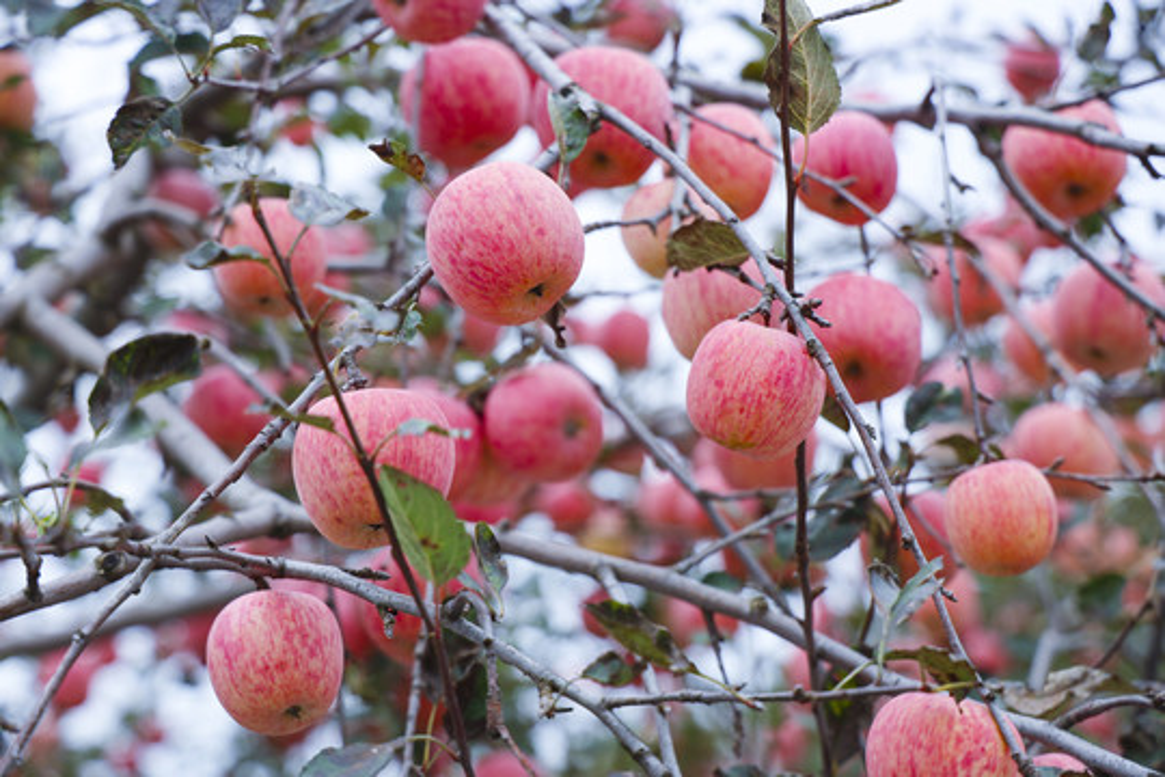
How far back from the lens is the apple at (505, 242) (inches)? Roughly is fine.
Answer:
33
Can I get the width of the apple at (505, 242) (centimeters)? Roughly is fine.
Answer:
8
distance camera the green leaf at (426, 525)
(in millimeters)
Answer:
773
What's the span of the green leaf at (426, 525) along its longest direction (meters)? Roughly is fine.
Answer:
0.06
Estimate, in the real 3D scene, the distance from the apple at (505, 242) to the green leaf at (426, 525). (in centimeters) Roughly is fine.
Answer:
16
